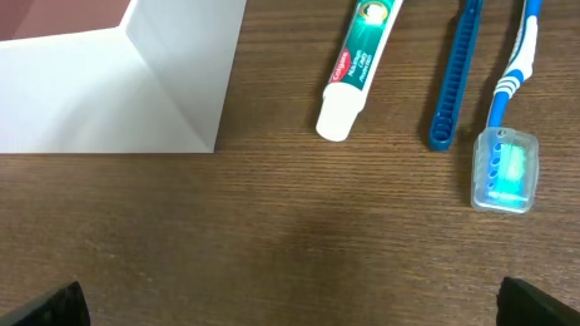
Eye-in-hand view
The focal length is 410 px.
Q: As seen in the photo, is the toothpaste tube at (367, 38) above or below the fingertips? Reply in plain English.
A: The toothpaste tube at (367, 38) appears above the fingertips in the photo.
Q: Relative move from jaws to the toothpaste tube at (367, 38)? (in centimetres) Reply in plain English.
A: 4.4 centimeters to the right, 3.8 centimeters up and 15.0 centimeters forward, relative to the hand.
